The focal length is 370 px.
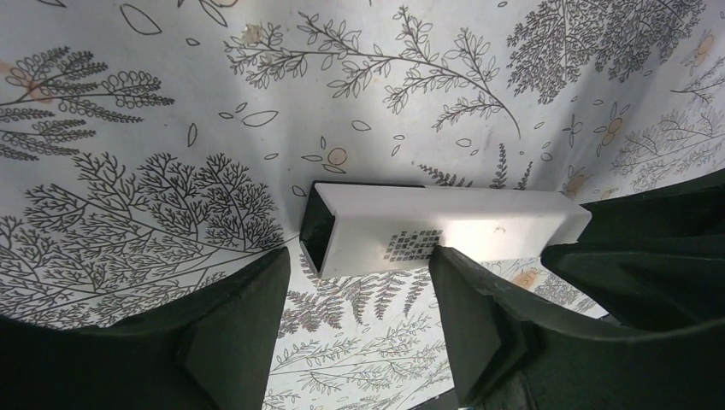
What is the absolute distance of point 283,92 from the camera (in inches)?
4.52

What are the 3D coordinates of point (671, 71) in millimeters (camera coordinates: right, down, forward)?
(164, -74, 195)

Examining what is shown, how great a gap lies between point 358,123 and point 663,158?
0.766ft

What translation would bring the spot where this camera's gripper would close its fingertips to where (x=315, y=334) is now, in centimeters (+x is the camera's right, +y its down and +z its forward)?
(-2.3, 4.7, 4.1)

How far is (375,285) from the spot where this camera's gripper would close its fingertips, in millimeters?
45

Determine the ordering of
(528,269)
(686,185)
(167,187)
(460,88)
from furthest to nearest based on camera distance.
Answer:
(528,269) > (686,185) > (460,88) > (167,187)

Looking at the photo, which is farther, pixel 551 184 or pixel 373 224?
pixel 551 184

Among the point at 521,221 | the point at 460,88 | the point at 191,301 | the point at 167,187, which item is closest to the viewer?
the point at 191,301

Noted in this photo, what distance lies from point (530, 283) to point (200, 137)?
0.240 meters

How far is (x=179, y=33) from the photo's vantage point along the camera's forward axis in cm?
9.5

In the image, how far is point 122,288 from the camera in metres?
0.129

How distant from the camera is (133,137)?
0.104 m

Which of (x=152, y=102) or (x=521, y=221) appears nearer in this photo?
(x=152, y=102)

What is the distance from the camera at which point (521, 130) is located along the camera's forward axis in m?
0.170

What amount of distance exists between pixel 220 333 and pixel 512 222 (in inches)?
5.10

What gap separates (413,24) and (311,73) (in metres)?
0.038

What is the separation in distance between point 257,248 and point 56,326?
0.237ft

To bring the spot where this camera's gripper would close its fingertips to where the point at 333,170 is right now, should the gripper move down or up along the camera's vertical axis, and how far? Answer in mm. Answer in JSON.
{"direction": "up", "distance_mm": 33}

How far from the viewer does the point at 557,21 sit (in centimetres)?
14.4

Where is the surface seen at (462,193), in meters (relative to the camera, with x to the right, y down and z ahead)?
(0.043, -0.007, 0.161)

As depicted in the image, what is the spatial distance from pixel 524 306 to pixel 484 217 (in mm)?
71

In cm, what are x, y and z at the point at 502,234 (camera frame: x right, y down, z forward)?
(6.2, 1.1, 16.4)

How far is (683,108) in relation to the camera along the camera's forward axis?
220 millimetres

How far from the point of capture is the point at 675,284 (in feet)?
0.520

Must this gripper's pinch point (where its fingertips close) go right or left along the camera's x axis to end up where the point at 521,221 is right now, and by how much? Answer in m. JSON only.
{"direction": "right", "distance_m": 0.073}

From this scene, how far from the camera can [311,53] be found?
11.2 cm

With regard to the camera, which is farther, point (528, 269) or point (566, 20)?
point (528, 269)
